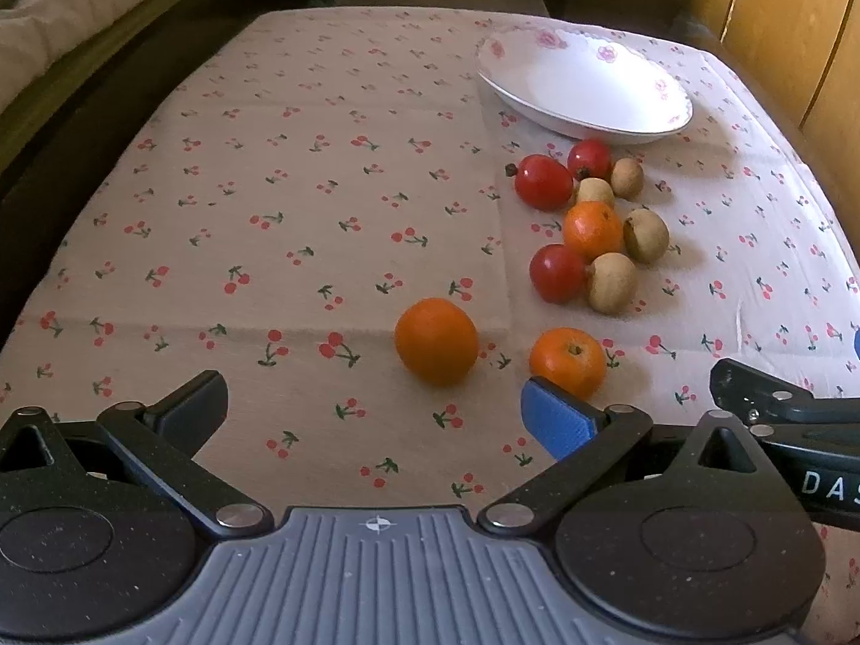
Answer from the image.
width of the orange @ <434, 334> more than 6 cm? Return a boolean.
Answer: False
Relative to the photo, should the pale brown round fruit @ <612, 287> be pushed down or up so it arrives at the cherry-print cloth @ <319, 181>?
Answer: Up
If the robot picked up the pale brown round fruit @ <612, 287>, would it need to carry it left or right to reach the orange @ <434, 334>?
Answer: Left
